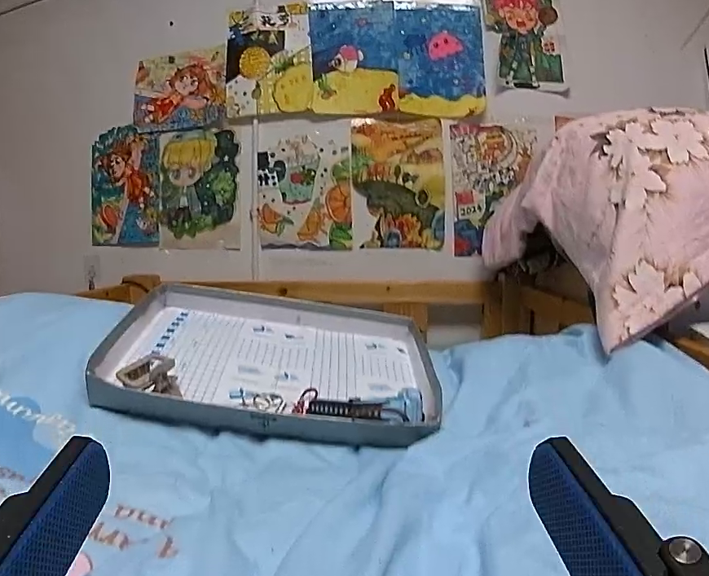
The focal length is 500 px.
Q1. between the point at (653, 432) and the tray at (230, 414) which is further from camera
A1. The tray at (230, 414)

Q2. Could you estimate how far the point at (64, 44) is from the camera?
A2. 134 cm

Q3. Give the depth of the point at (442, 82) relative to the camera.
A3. 129 cm

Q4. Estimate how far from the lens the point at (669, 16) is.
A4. 120 cm

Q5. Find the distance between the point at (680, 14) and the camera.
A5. 120 cm

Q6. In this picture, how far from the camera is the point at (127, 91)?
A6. 134 cm

